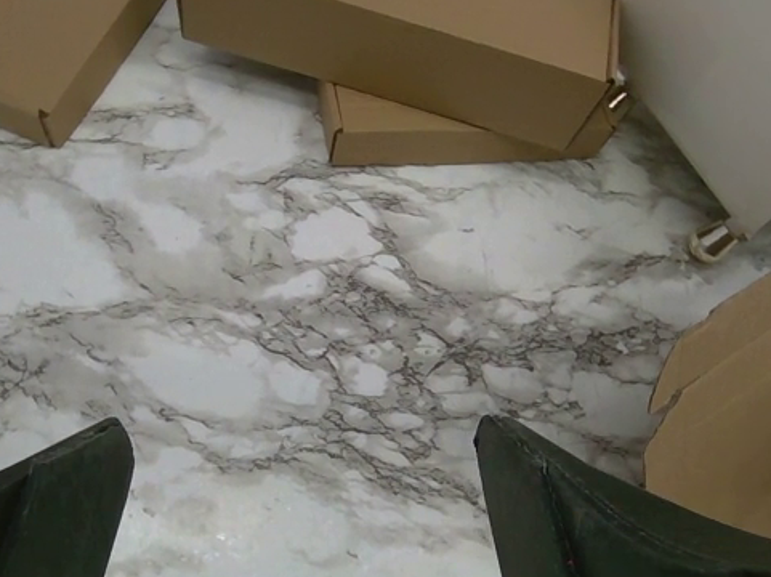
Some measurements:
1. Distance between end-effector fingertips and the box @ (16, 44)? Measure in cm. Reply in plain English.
The Euclidean distance from the gripper fingertips to the box @ (16, 44) is 36.7 centimetres.
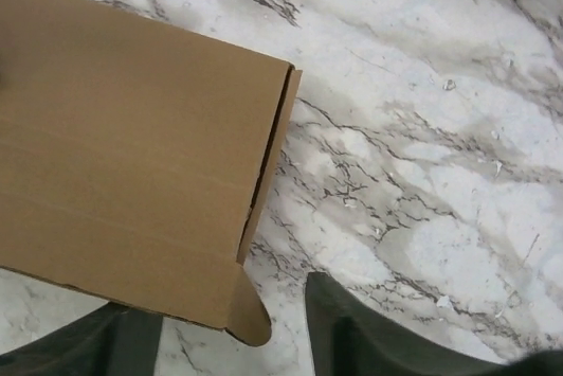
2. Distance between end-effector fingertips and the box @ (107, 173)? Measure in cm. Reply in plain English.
The Euclidean distance from the gripper fingertips to the box @ (107, 173) is 5.9 centimetres.
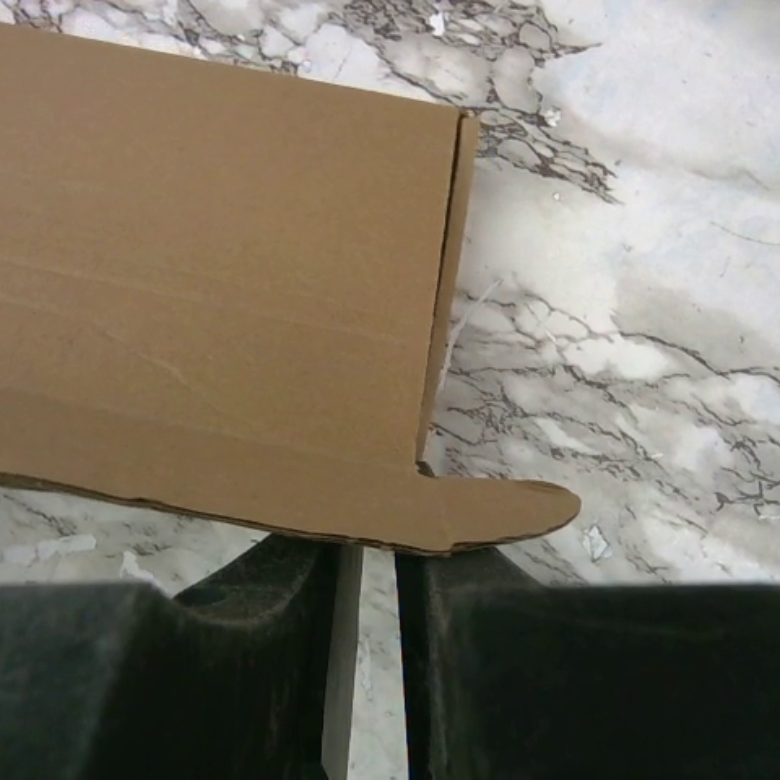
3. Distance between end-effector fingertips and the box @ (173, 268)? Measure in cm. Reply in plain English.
The Euclidean distance from the gripper fingertips to the box @ (173, 268) is 6.5 centimetres.
